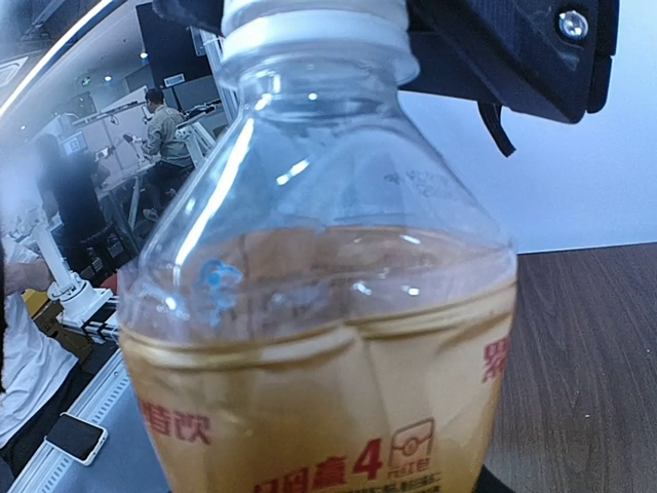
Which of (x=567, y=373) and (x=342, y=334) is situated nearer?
(x=342, y=334)

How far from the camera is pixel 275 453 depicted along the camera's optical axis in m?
0.049

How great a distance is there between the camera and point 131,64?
3223mm

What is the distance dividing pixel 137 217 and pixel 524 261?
3.453m

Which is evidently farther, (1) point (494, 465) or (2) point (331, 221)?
(1) point (494, 465)

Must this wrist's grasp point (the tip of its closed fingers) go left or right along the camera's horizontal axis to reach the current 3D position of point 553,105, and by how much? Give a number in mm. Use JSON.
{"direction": "right", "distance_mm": 47}

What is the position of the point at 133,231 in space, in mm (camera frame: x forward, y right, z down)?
(3040, -1958, -126)

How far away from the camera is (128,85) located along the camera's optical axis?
3.345 meters

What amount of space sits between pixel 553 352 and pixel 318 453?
0.491 meters

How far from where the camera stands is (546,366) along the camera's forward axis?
1.295 ft

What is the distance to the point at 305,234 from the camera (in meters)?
0.055

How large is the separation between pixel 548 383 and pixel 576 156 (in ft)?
1.373

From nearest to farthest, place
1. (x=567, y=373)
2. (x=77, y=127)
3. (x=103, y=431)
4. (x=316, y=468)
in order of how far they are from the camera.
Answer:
(x=316, y=468), (x=567, y=373), (x=103, y=431), (x=77, y=127)

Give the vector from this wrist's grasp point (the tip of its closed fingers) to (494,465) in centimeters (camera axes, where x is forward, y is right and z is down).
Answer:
(21.5, 17.8, 19.3)

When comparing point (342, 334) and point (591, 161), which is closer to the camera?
point (342, 334)

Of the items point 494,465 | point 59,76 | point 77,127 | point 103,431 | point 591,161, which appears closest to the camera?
point 494,465

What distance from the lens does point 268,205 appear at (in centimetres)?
5.6

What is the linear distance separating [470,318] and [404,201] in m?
0.023

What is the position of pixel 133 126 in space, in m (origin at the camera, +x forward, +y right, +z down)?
(3.177, -2.142, -1.262)

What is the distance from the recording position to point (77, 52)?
2.948m

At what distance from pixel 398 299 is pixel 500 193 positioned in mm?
649

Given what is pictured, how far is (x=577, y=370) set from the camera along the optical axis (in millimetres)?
369

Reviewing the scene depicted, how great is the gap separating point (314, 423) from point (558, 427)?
0.423 metres

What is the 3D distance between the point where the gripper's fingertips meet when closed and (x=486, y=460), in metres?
0.342

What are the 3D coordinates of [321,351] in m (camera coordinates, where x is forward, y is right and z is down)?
(0.050, -0.002, 0.016)

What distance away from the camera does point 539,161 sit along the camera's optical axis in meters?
0.559

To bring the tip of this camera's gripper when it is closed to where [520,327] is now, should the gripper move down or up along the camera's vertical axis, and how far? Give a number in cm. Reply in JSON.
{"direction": "down", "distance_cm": 7.1}
